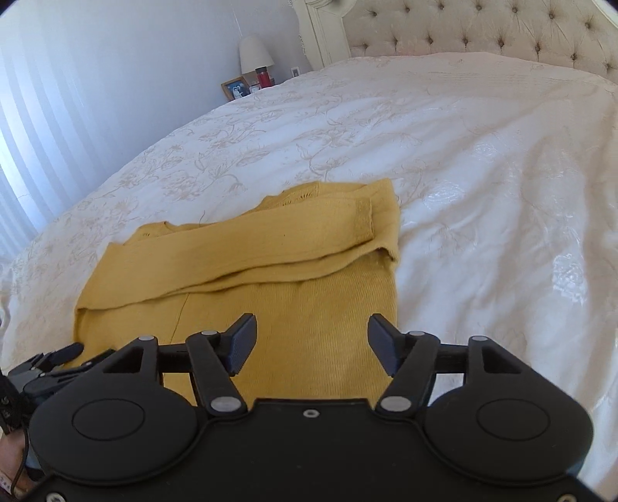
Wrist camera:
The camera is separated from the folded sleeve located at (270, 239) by thirty-one centimetres.
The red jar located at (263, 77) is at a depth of one hundred thirty-one centimetres.
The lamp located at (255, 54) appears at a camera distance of one hundred forty centimetres.
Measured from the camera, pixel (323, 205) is thirty-four centimetres away.
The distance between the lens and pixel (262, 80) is one hundred thirty-two centimetres.
